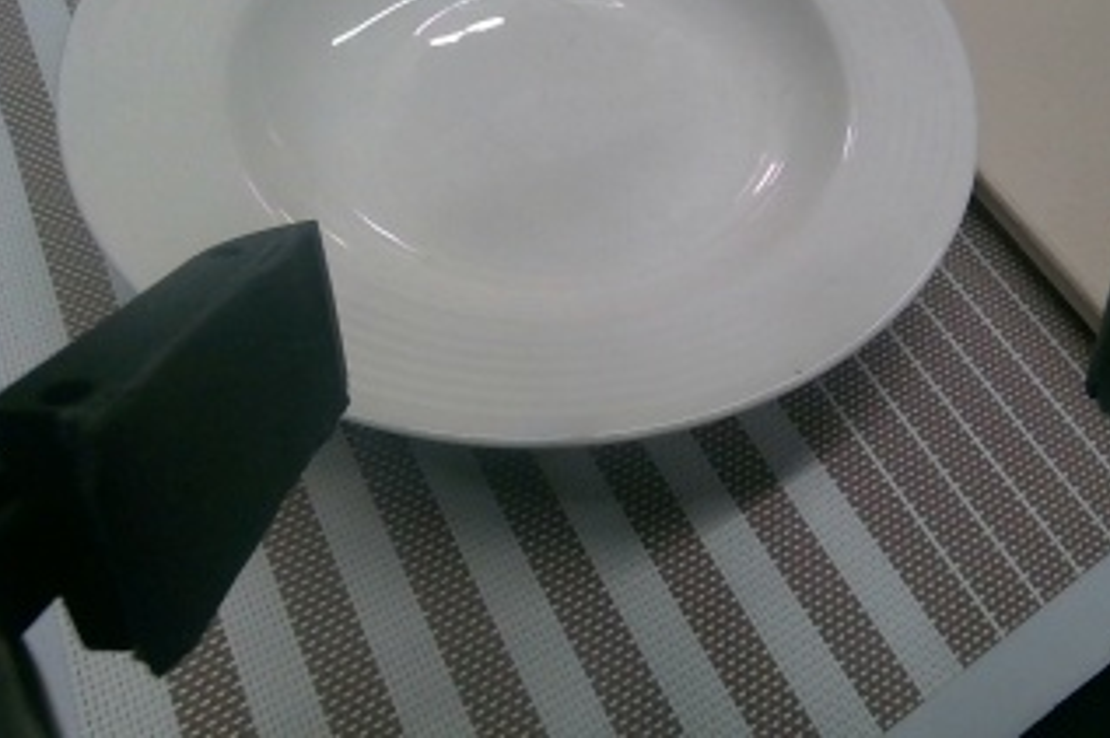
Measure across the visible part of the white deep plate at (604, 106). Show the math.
Physical size ≈ 19.5 cm
Edge pixels: (71, 171), (971, 171)
Size in the image = 971 - 71 = 900 px
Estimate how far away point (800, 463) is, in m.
0.174
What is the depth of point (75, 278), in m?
0.174
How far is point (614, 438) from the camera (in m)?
0.137
